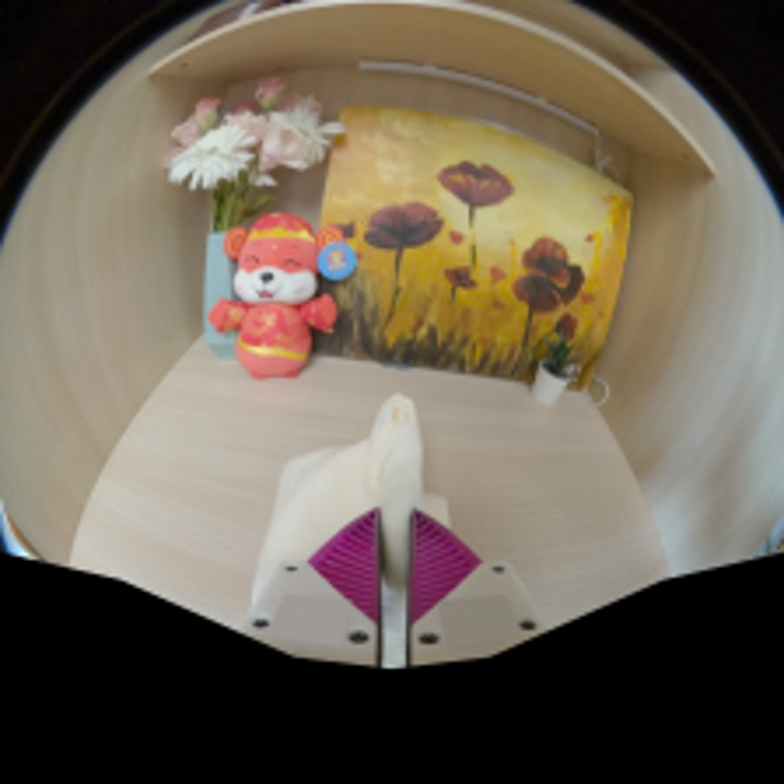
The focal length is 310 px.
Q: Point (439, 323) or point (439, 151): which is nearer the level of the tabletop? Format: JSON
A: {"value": "point (439, 323)"}
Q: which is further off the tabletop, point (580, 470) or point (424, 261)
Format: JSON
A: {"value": "point (424, 261)"}
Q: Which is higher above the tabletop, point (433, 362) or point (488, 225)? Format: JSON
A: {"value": "point (488, 225)"}
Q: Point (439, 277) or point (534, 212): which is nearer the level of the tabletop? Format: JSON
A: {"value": "point (439, 277)"}
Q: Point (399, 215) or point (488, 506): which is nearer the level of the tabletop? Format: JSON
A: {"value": "point (488, 506)"}
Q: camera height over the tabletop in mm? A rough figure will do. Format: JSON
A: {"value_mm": 263}
